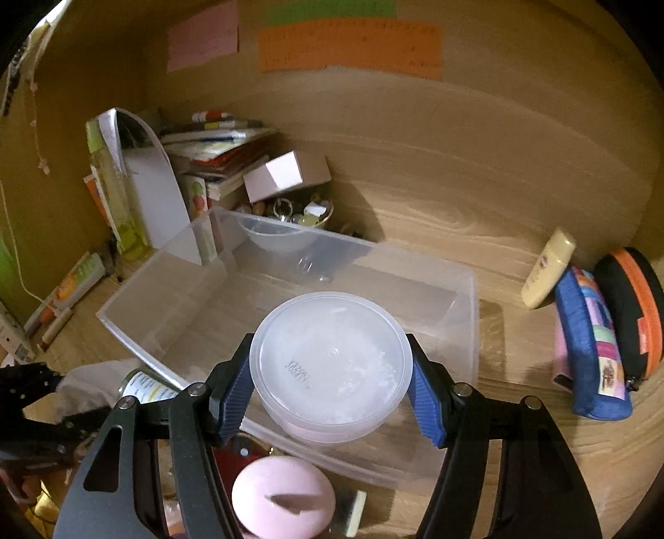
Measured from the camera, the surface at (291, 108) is 25.3 cm away.
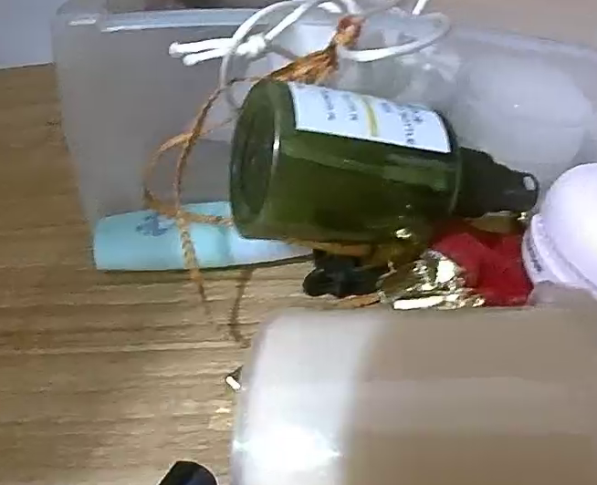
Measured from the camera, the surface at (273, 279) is 17.7 cm away.
